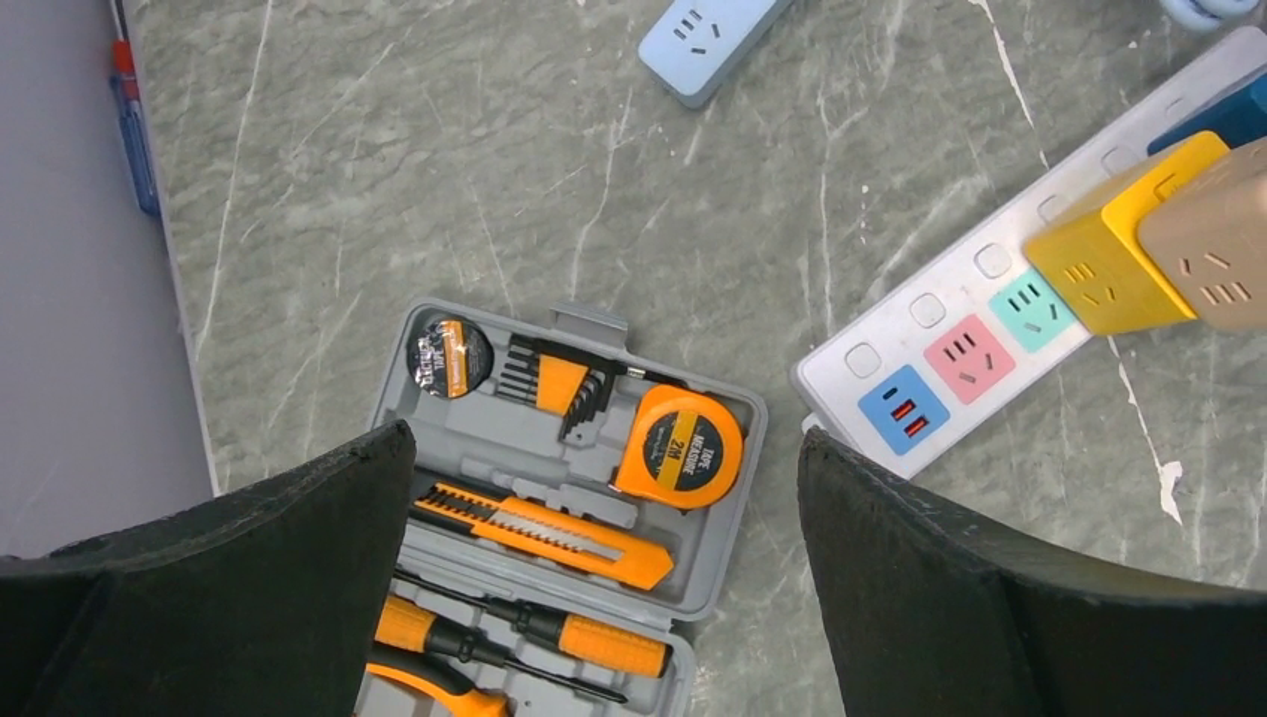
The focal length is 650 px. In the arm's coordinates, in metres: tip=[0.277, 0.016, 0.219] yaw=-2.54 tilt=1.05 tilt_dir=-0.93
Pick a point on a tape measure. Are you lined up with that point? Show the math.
Tape measure: at (683, 451)
Going straight down, the gripper lands at: (645, 453)
Error right in the image ≈ 0.019 m
Error up in the image ≈ 0.001 m
Image right, in the arm's axes = (cos(yaw), sin(yaw)) = (cos(-2.54), sin(-2.54)) = (-0.824, -0.566)
Image up, in the arm's axes = (-sin(yaw), cos(yaw)) = (0.566, -0.824)
Move = error right × image right + error up × image up = 0.019 × (-0.824, -0.566) + 0.001 × (0.566, -0.824) = (-0.015, -0.012) m
Goal = tip + move = (0.277, 0.016) + (-0.015, -0.012) = (0.262, 0.004) m
Length of the move = √((-0.015)² + (-0.012)²) = 0.019 m
Lined up (within 0.02 m)? 0.019 < 0.02, so yes
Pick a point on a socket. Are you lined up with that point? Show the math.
Socket: at (970, 359)
Going straight down, the gripper lands at: (645, 453)
Error right in the image ≈ 0.162 m
Error up in the image ≈ 0.048 m
Image right, in the arm's axes = (cos(yaw), sin(yaw)) = (cos(-2.54), sin(-2.54)) = (-0.824, -0.566)
Image up, in the arm's axes = (-sin(yaw), cos(yaw)) = (0.566, -0.824)
Move = error right × image right + error up × image up = 0.162 × (-0.824, -0.566) + 0.048 × (0.566, -0.824) = (-0.106, -0.131) m
Goal = tip + move = (0.277, 0.016) + (-0.106, -0.131) = (0.171, -0.115) m
Length of the move = √((-0.106)² + (-0.131)²) = 0.169 m
Lined up (within 0.02 m)? 0.169 ≥ 0.02, so no
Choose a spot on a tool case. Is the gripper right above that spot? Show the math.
Tool case: at (490, 444)
Going straight down, the gripper lands at: (645, 453)
Error right in the image ≈ -0.086 m
Error up in the image ≈ 0.004 m
Image right, in the arm's axes = (cos(yaw), sin(yaw)) = (cos(-2.54), sin(-2.54)) = (-0.824, -0.566)
Image up, in the arm's axes = (-sin(yaw), cos(yaw)) = (0.566, -0.824)
Move = error right × image right + error up × image up = -0.086 × (-0.824, -0.566) + 0.004 × (0.566, -0.824) = (0.073, 0.045) m
Goal = tip + move = (0.277, 0.016) + (0.073, 0.045) = (0.350, 0.061) m
Length of the move = √(0.073² + 0.045²) = 0.086 m
Lined up (within 0.02 m)? 0.086 ≥ 0.02, so no
